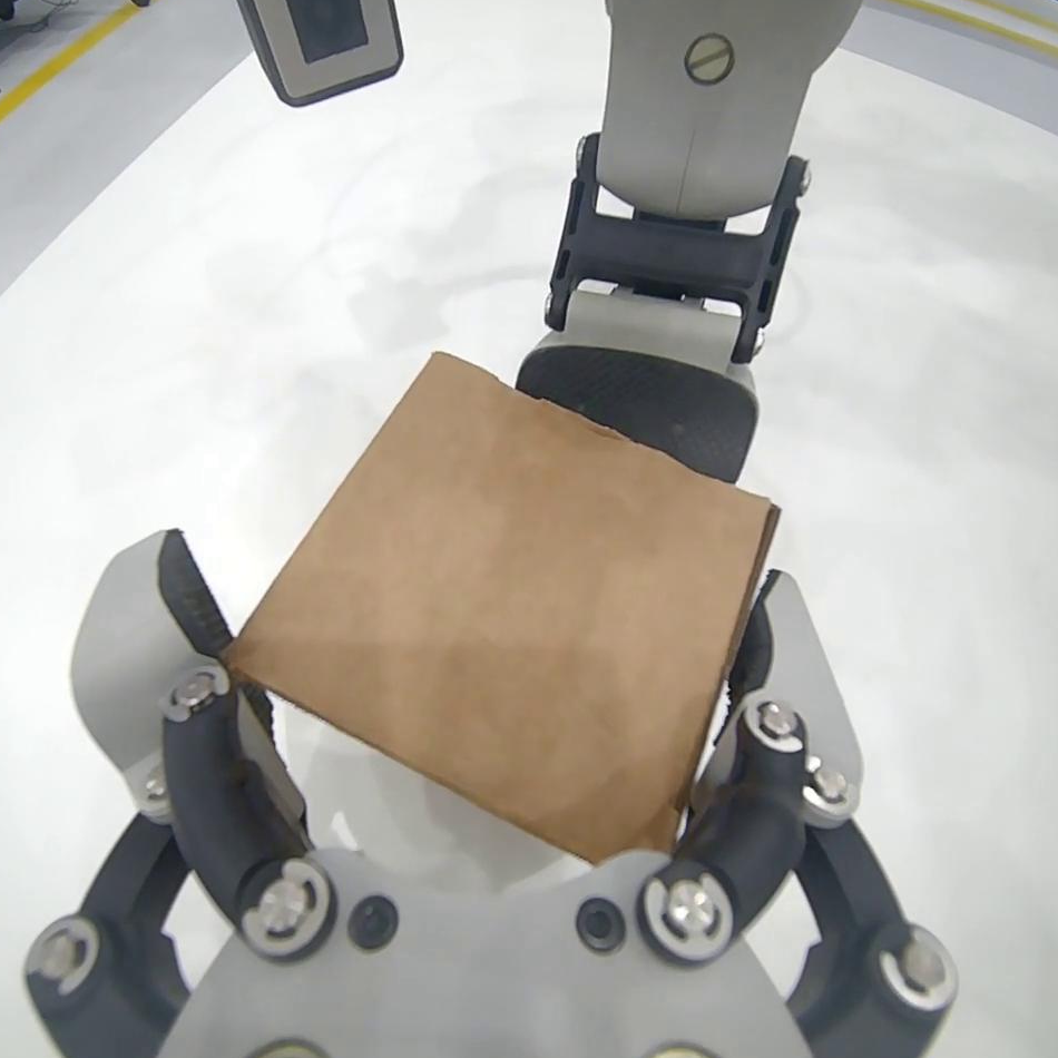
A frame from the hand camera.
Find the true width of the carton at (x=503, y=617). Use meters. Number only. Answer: 0.080
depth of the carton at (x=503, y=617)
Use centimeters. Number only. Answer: 9.4
